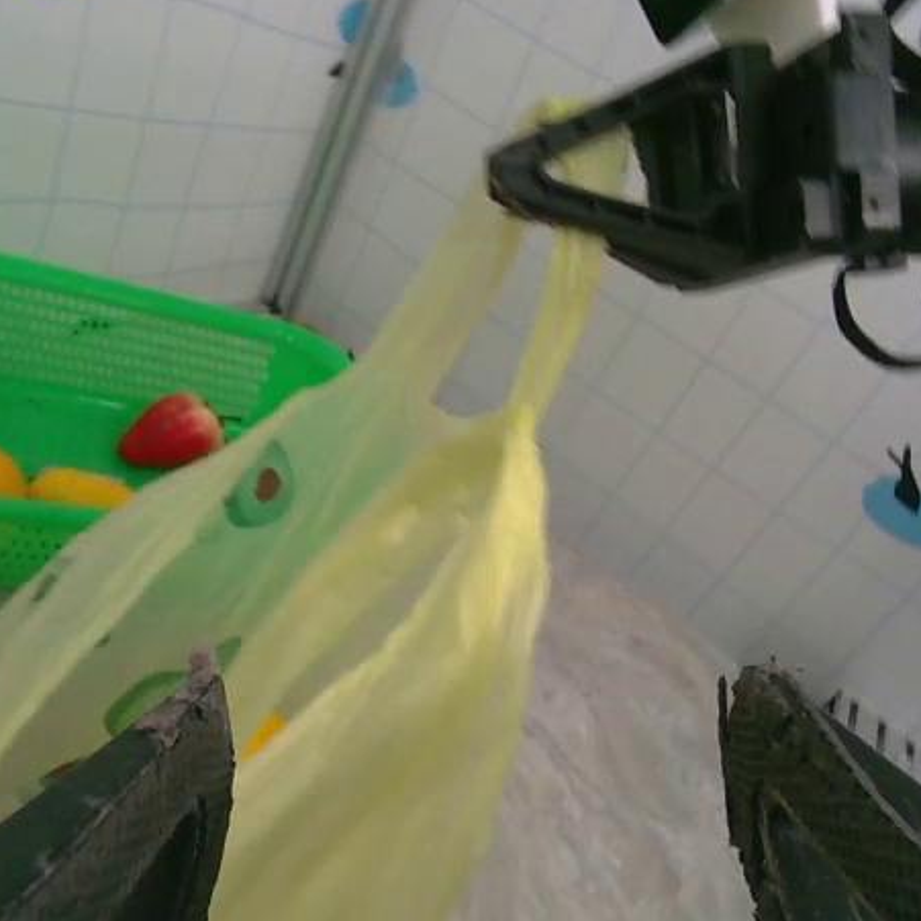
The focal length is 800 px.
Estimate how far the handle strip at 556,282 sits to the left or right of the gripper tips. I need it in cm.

right 2.6

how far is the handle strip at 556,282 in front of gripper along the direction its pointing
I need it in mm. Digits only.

179

